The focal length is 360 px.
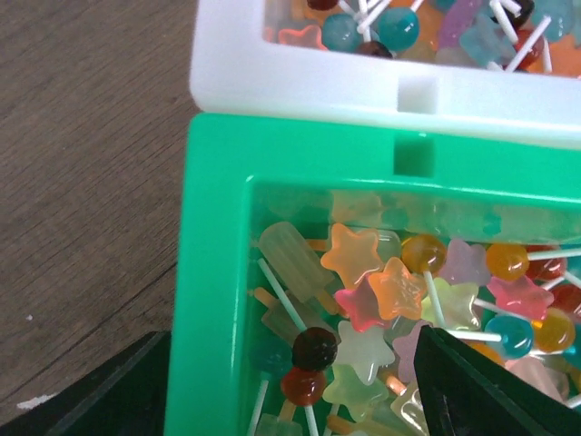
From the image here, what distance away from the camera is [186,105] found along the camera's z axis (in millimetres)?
133

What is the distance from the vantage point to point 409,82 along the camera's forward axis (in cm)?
5.6

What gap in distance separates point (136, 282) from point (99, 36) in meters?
0.093

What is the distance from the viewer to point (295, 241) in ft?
0.376

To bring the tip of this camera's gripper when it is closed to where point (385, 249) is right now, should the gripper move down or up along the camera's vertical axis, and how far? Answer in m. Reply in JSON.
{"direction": "up", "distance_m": 0.025}

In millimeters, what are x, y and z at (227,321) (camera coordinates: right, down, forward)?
(-10, 15, 54)

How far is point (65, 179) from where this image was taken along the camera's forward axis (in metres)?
0.128

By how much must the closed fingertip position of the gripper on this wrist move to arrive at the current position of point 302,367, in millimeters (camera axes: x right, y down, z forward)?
(2, 12, 17)

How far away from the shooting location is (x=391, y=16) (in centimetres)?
12.1

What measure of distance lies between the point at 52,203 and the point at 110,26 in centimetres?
6.9

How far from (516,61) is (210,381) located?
0.461 ft

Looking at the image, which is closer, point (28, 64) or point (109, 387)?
point (109, 387)

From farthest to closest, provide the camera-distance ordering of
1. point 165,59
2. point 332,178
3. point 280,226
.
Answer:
point 165,59 > point 280,226 > point 332,178

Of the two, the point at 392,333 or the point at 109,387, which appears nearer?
the point at 109,387

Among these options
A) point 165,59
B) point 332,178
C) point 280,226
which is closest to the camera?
point 332,178

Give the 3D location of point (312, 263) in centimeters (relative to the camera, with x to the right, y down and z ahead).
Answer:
(0.6, 1.4, 11.6)

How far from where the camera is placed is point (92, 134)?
13.0 centimetres

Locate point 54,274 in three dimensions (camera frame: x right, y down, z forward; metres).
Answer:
(-0.085, 0.019, 0.126)

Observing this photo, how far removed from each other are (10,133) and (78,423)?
119 mm

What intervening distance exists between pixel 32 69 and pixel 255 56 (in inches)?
4.80

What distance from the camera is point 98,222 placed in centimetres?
12.8

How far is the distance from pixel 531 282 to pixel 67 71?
185mm

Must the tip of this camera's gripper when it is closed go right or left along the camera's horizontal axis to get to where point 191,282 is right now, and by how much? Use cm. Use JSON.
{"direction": "left", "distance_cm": 1.6}

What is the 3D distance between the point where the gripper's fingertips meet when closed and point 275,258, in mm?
30

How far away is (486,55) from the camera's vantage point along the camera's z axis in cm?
12.6

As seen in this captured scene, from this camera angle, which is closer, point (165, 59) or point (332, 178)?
point (332, 178)

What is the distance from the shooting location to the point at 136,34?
5.24 inches
